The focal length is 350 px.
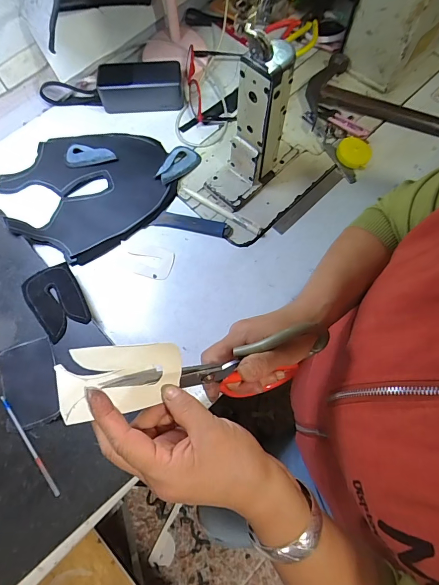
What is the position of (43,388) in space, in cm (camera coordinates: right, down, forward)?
(-20.3, 11.1, 40.7)

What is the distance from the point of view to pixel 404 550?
24.0cm

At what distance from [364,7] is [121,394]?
23.82 inches

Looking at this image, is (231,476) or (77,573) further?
(77,573)

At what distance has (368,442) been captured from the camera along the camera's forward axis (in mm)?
274

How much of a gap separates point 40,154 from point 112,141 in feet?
0.38

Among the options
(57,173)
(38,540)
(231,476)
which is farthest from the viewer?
(57,173)

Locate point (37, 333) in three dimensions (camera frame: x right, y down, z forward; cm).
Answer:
(-22.2, 5.0, 42.9)

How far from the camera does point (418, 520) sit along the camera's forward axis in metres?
0.23

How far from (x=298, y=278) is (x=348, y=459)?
0.24 meters

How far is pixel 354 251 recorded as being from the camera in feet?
1.20

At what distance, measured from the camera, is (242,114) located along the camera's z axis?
43.0cm

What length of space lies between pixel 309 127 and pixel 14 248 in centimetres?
46.7

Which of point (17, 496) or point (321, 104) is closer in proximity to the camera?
point (17, 496)

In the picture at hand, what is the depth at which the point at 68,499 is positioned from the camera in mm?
374

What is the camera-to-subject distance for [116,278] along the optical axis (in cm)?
47.9

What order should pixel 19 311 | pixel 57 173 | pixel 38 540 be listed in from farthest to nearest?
pixel 57 173, pixel 19 311, pixel 38 540

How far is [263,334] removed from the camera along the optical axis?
29.8cm

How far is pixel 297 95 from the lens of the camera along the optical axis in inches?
22.50

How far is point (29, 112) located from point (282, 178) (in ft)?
1.38

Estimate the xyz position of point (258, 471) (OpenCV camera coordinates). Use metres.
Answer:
(0.026, 0.119, 0.235)

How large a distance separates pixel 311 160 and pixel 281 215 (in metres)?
0.11
